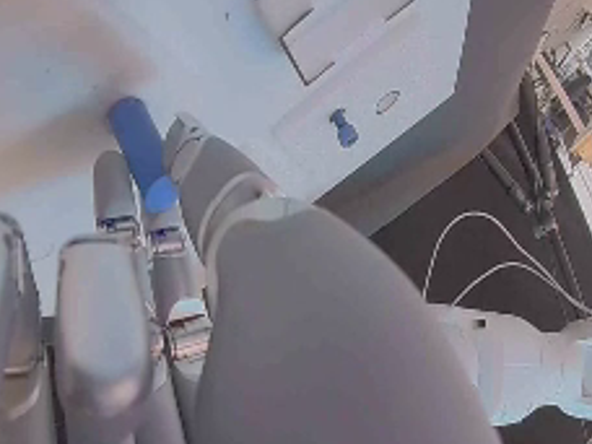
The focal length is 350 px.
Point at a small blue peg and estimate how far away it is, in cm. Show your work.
Pixel: (141, 149)
Edge pixels: (120, 99), (167, 205)
Apparent span = √((167 − 120)² + (205 − 99)²) = 116 px
Physical span ≈ 4.2 cm
Depth = focal length × physical span ÷ apparent span = 350 × 4.2 ÷ 116 = 12.7 cm
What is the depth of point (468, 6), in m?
0.20
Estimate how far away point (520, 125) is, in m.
0.63
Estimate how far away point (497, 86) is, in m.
0.36
